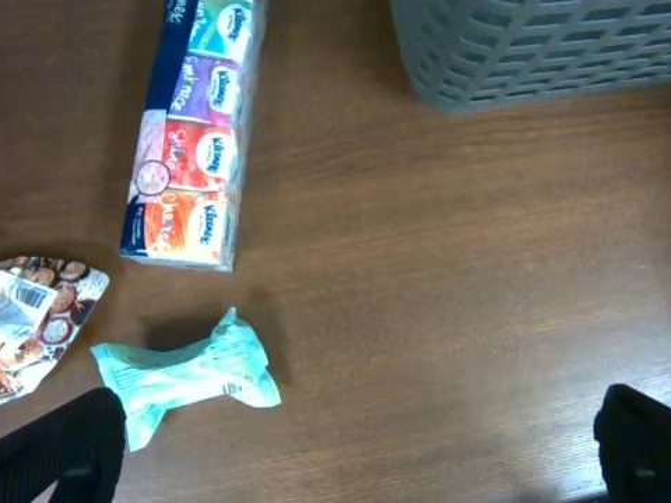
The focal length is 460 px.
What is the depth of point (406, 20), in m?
0.361
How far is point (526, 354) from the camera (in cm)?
39.2
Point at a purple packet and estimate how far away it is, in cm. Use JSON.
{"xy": [206, 99], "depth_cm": 34.8}
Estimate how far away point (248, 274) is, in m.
0.383
